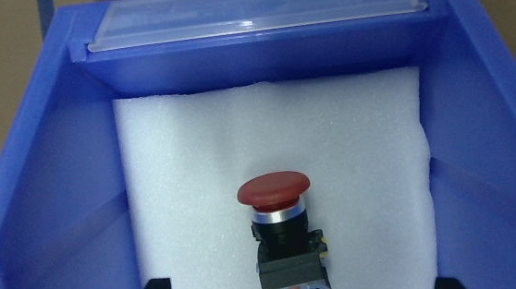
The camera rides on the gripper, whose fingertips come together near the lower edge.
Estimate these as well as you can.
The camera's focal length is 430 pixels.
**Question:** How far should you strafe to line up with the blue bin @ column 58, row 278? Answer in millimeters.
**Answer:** Estimate: 99 millimeters to the left.

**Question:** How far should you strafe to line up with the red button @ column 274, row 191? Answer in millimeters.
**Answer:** Estimate: 12 millimeters to the left.

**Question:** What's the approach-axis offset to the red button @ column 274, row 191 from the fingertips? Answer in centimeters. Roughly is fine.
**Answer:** Approx. 5 centimeters.

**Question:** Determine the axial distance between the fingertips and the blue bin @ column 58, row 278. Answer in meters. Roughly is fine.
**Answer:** Roughly 0.01 meters.

